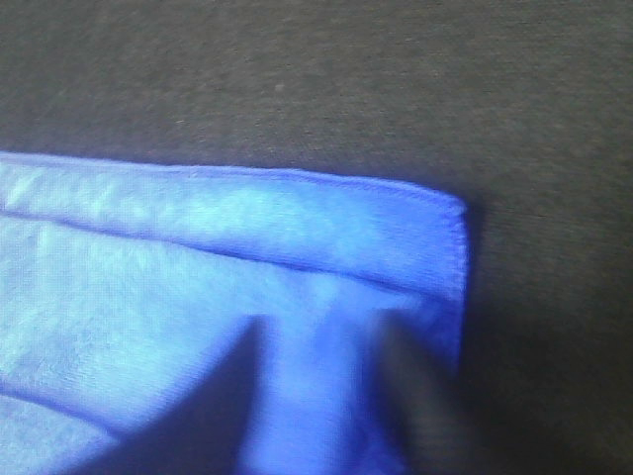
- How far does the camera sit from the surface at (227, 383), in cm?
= 9
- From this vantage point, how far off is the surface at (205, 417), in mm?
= 76
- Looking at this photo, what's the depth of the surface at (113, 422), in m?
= 0.19
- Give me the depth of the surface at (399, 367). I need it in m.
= 0.10
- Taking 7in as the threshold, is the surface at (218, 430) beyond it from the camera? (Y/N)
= N
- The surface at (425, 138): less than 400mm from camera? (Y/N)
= Y
